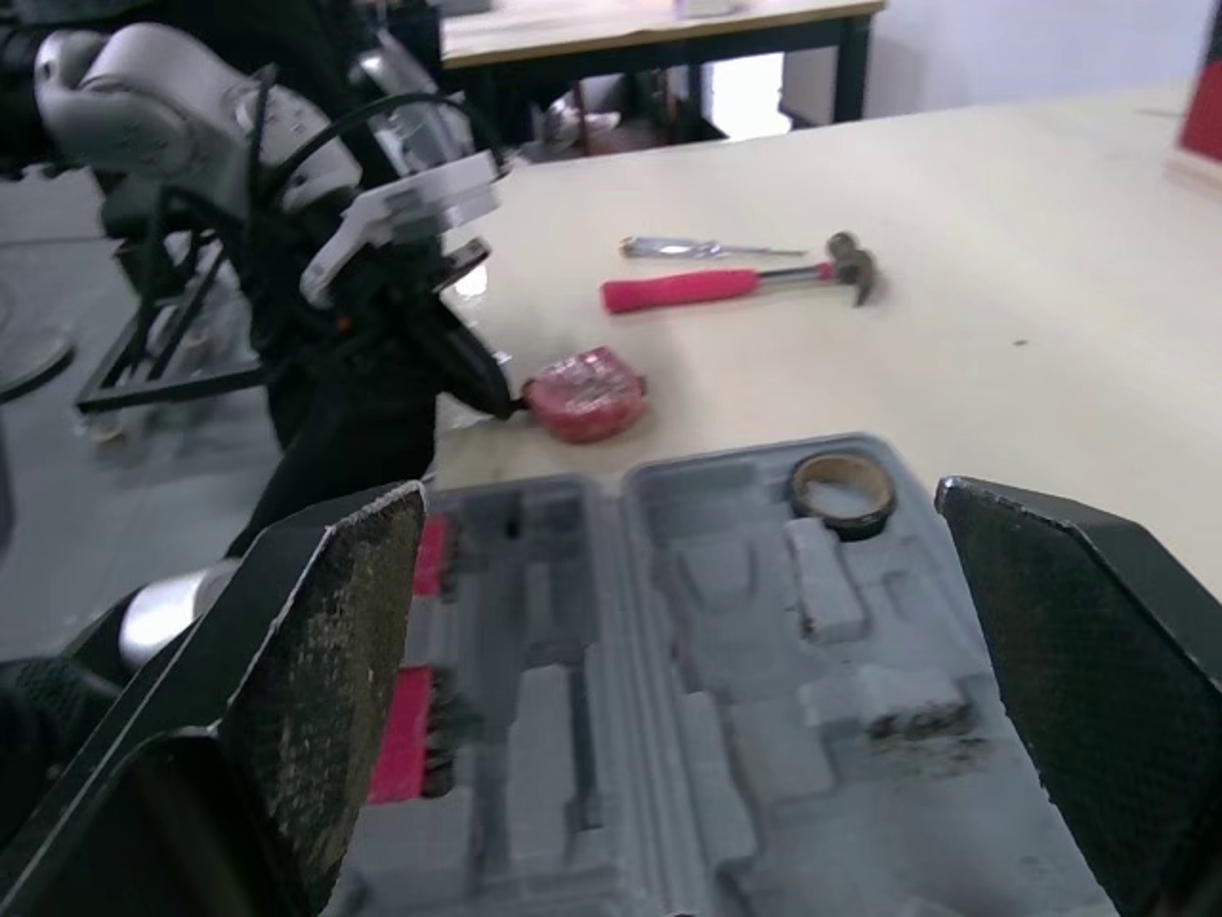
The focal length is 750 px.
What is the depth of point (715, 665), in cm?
25.8
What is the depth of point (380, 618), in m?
0.083
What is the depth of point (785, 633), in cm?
26.9
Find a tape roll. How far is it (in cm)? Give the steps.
Pixel: (837, 469)
Endpoints: (791, 496), (894, 496)
Size in the image = 894 - 791 = 103 px
Physical size ≈ 4.1 cm
Distance from the camera = focal length × physical size / size in the image = 750 × 4.1 / 103 = 29.9 cm
